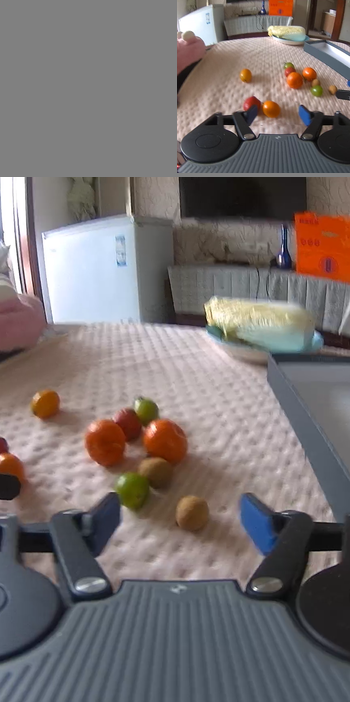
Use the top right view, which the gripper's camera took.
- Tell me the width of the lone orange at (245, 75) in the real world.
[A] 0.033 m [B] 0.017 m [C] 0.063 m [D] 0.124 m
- [A]
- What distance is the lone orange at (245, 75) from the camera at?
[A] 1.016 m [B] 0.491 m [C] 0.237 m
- [C]
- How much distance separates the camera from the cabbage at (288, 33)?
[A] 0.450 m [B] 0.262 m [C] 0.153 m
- [A]
